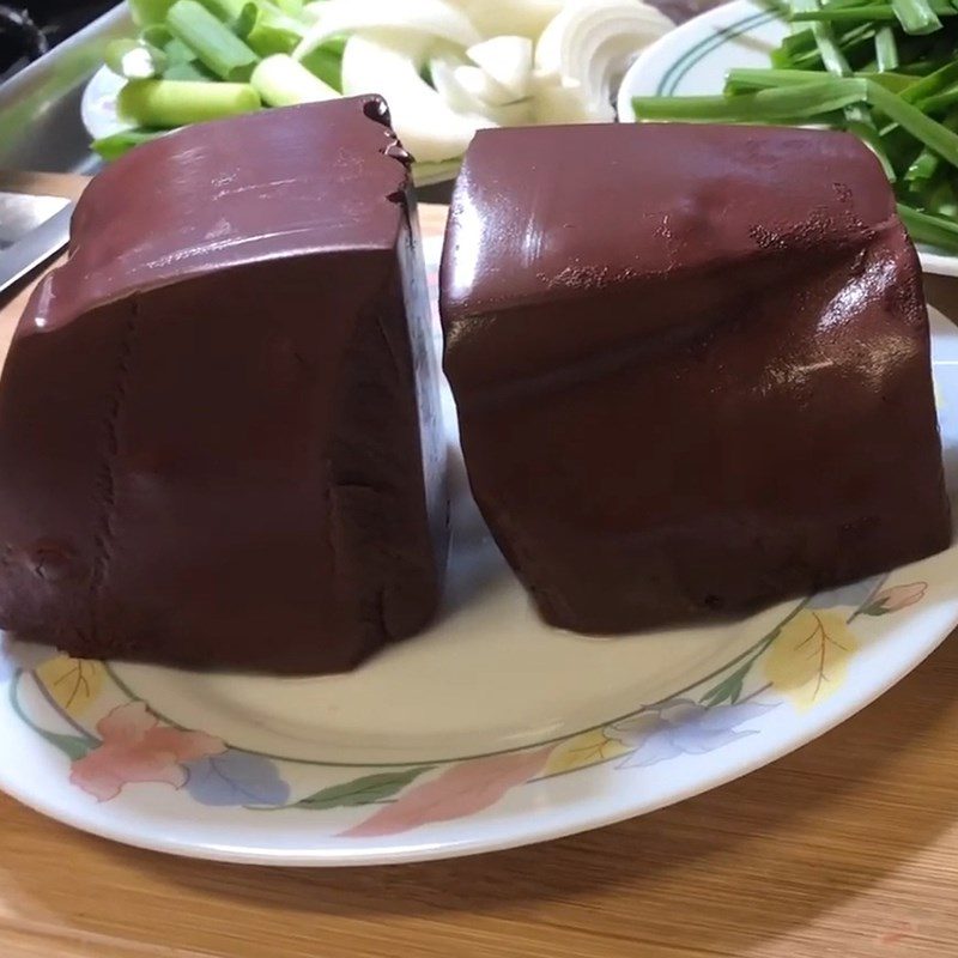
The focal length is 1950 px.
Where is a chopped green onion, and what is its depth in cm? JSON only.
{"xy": [757, 104], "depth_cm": 46.1}
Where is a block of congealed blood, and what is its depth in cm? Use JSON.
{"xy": [690, 369], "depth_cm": 32.6}
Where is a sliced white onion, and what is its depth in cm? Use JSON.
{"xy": [407, 94], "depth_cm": 51.1}
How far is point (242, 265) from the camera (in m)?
0.32
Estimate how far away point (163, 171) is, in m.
0.35
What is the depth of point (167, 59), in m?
0.56
